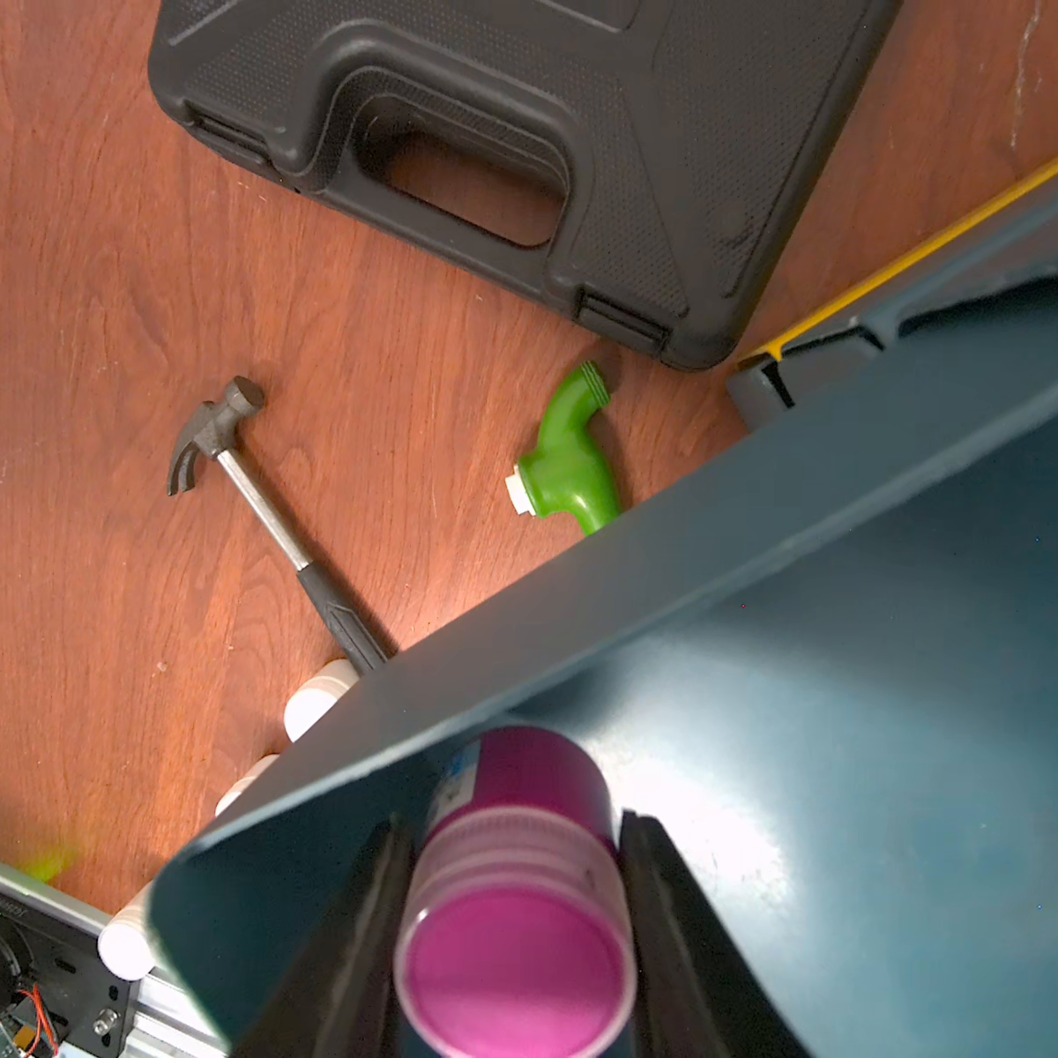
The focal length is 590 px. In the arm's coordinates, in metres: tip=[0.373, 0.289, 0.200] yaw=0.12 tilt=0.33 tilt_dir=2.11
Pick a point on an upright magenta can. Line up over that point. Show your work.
Upright magenta can: at (518, 972)
Where the gripper would land: (528, 860)
Offset right in the image ≈ 0.003 m
Offset up in the image ≈ 0.007 m (measured in the arm's xy plane; from this camera angle, the point appears below the landing spot)
Image right, in the arm's axes = (cos(yaw), sin(yaw)) = (cos(0.12), sin(0.12)) = (0.993, 0.120)
Image up, in the arm's axes = (-sin(yaw), cos(yaw)) = (-0.120, 0.993)
Move = offset right × image right + offset up × image up = 0.003 × (0.993, 0.120) + 0.007 × (-0.120, 0.993) = (0.002, 0.007) m
Target = tip + move = (0.373, 0.289) + (0.002, 0.007) = (0.375, 0.296) m
Distance to move = √(0.002² + 0.007²) = 0.007 m
Lined up already (within 0.02 m)? 0.007 < 0.02, so yes
